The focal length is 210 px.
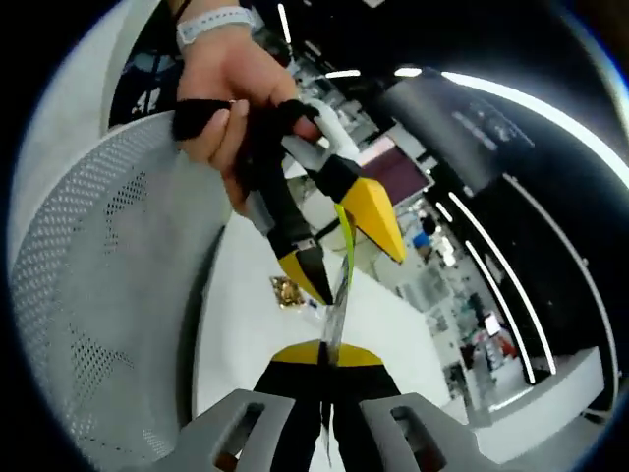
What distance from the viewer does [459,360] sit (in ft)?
5.671

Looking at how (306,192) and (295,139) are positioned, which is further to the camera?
(306,192)

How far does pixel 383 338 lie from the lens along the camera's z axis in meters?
0.565

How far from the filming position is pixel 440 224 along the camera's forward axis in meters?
4.887

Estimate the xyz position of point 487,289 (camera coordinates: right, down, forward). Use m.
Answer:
(3.935, 1.063, 3.947)

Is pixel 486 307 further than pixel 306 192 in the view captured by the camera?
Yes

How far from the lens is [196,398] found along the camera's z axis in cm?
14.5

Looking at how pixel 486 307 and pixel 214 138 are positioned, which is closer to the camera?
pixel 214 138

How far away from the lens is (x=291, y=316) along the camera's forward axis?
1.129ft

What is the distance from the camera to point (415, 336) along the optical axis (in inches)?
31.69

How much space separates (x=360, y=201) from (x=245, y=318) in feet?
0.803

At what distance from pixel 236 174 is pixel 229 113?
47mm

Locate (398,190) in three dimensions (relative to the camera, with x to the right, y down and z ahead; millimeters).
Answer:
(244, -195, 677)

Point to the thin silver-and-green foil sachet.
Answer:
(340, 280)

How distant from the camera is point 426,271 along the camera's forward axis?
6.562 ft

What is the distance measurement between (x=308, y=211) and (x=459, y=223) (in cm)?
435.7

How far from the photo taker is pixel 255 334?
26.4 centimetres

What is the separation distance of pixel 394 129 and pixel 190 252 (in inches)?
184.71
